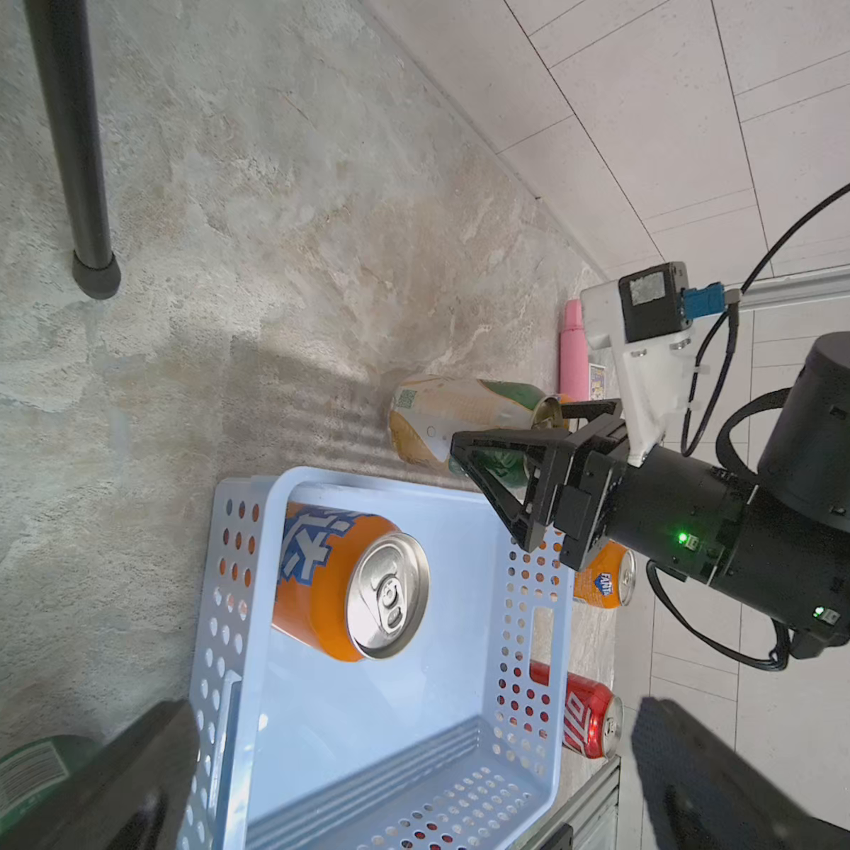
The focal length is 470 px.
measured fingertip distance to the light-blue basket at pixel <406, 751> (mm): 356
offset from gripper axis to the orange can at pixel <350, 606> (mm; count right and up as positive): -29, -60
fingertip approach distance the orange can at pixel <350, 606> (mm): 89
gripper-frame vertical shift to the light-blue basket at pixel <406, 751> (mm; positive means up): -304
